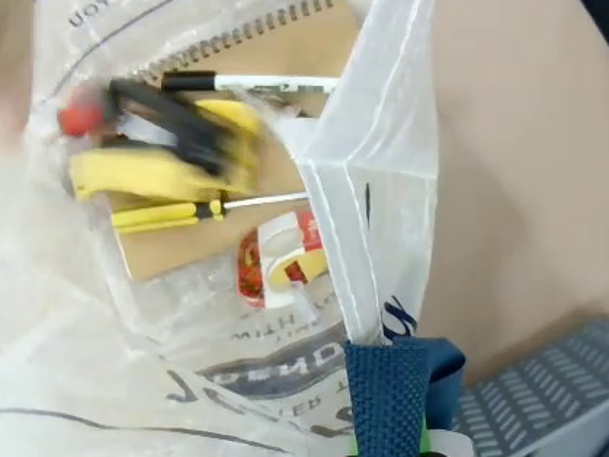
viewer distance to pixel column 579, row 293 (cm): 33.9
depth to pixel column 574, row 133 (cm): 33.6
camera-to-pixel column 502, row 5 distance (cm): 34.2
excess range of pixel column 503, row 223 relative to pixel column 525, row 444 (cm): 10.8
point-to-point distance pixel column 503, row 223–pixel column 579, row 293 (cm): 7.5
